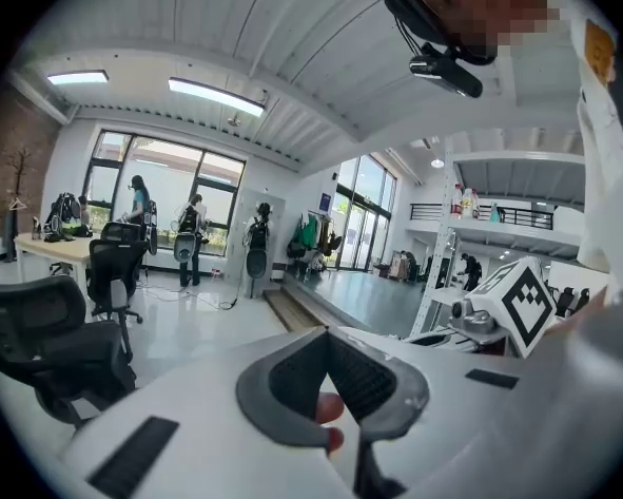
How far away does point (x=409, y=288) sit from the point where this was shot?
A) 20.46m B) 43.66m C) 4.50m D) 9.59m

C

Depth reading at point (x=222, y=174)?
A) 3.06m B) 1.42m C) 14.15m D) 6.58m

A

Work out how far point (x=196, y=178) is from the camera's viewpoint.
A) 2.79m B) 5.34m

A

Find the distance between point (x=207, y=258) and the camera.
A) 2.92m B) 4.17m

A

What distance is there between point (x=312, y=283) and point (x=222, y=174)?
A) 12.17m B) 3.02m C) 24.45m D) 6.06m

B

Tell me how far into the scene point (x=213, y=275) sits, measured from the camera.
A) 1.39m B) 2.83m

B

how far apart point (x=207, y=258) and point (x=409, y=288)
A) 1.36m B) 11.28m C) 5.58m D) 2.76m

C

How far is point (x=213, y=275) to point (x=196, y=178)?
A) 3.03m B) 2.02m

B

